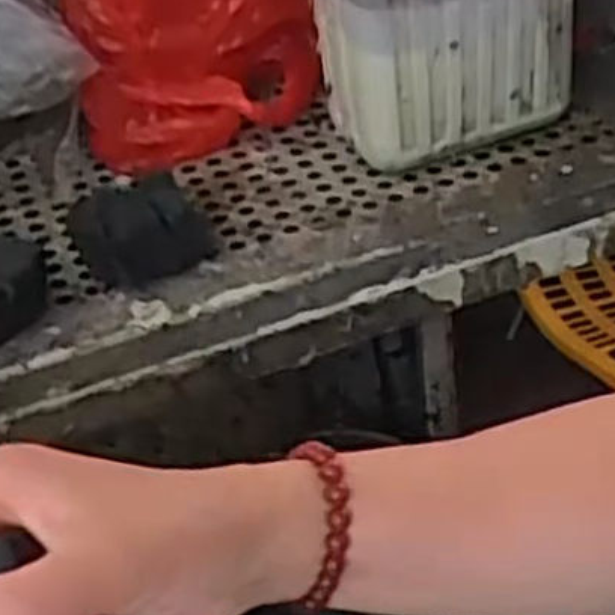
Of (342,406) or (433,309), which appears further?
(342,406)

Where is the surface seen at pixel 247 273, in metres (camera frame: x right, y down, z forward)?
(-0.045, -0.025, 0.889)

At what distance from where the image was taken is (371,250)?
89.4cm

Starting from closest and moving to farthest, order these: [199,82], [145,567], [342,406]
[145,567] → [199,82] → [342,406]

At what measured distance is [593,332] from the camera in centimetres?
137.3

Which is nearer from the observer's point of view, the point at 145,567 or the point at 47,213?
the point at 145,567

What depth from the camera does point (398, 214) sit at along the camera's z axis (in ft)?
3.039

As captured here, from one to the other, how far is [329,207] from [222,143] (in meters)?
0.138

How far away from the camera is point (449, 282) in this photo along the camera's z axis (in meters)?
0.866

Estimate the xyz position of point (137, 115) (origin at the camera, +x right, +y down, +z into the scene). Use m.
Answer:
(-0.145, -0.166, 1.029)

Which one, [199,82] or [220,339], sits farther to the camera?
[199,82]

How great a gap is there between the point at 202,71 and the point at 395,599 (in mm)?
723

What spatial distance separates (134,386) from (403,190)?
289 millimetres

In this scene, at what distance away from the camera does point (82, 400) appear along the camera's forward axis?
81.5cm

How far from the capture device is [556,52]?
917 mm

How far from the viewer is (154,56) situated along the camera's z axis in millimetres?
1013

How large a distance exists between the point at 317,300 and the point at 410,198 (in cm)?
14.7

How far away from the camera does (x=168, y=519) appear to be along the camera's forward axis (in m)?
0.345

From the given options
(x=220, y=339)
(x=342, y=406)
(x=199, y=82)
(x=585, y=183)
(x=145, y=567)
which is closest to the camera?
(x=145, y=567)

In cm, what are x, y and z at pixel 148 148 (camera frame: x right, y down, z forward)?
(-13.7, -13.8, 103.1)

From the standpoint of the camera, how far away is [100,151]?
1043mm

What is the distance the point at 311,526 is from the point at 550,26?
625 mm

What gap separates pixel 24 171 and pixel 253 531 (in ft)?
2.514
